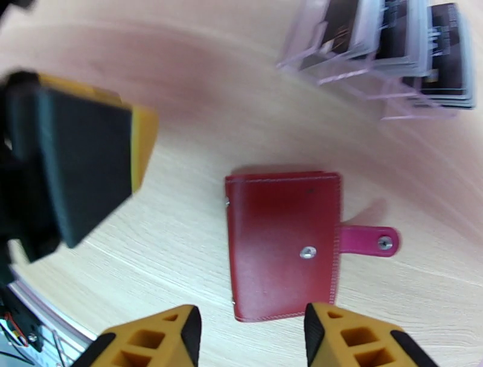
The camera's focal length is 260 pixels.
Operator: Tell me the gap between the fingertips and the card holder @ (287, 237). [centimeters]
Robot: Looks like 7.9cm.
